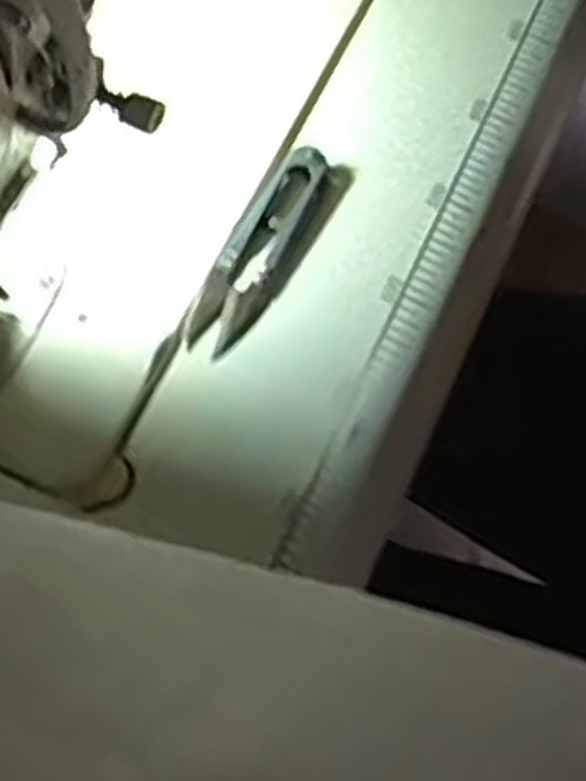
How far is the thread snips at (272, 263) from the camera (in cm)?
46.0
